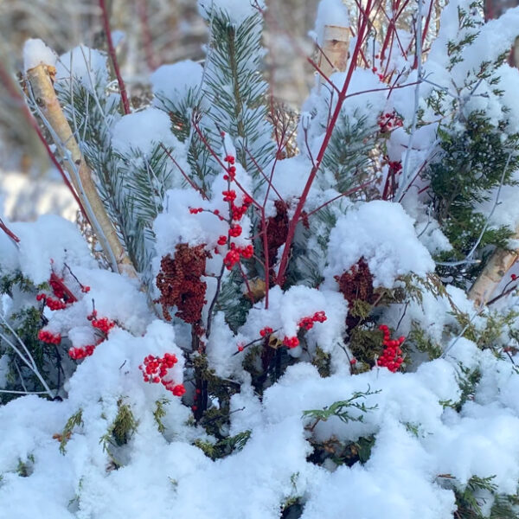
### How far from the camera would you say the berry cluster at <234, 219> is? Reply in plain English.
The distance from the camera to the berry cluster at <234, 219> comes out to 96.9 cm.

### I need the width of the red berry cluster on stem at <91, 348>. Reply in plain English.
In reality, the red berry cluster on stem at <91, 348> is 3.5 cm wide.

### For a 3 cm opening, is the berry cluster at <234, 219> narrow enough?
no

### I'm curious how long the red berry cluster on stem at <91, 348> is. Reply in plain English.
The object referred to as the red berry cluster on stem at <91, 348> is roughly 6.4 cm long.

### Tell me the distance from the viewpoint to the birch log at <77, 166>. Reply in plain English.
From the lens, the birch log at <77, 166> is about 110.5 cm away.

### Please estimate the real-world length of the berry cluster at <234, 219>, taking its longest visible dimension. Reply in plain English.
Along its longest axis, the berry cluster at <234, 219> measures 13.2 cm.

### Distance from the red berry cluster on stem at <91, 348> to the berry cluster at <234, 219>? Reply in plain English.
Taking depth into account, the berry cluster at <234, 219> and the red berry cluster on stem at <91, 348> are 24.0 cm apart.

